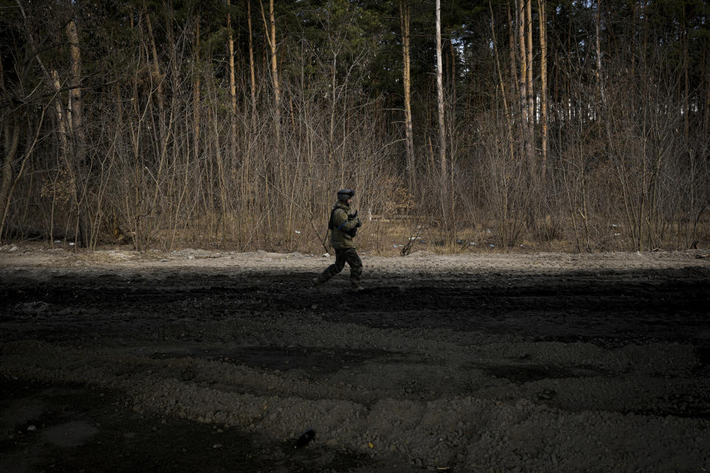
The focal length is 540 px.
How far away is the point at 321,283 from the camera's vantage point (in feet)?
29.5

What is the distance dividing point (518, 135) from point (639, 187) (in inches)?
232

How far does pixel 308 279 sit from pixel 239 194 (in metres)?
6.45

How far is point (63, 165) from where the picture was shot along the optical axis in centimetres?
1459

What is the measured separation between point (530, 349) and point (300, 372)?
2335 mm

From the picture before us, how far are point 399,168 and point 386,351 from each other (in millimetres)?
24903

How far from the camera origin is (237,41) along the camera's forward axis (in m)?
27.0

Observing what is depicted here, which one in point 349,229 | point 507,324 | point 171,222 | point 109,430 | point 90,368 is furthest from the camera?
point 171,222

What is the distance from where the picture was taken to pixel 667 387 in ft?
14.3

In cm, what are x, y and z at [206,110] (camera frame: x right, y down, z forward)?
(-481, -409, 1764)

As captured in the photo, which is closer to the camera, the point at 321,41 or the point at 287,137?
the point at 287,137

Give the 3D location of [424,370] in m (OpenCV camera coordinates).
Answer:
(0.62, 1.21, 4.91)

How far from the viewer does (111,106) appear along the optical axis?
54.3 ft

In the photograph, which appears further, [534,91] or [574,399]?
[534,91]

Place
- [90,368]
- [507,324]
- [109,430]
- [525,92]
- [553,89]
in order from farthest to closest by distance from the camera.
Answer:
[553,89]
[525,92]
[507,324]
[90,368]
[109,430]

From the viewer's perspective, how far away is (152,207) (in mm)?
13984

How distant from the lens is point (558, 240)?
16.3 m

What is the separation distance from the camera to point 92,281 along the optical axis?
9.95 metres

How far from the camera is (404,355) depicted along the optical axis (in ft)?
17.6

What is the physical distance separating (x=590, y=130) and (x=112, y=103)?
13673 millimetres

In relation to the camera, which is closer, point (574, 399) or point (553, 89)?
point (574, 399)

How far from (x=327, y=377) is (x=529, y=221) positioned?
490 inches

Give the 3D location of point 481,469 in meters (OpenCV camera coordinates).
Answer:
(0.76, 1.40, 3.26)
